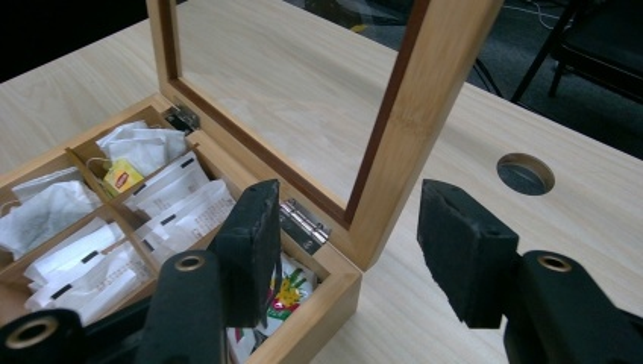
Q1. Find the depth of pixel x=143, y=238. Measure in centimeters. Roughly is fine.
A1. roughly 22 cm

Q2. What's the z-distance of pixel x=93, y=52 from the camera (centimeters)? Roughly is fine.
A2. roughly 46 cm

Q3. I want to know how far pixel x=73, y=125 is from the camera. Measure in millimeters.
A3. roughly 369 mm

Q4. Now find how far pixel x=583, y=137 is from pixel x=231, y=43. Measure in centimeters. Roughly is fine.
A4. roughly 34 cm

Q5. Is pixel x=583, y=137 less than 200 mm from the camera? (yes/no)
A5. no

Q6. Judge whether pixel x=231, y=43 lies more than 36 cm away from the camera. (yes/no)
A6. no

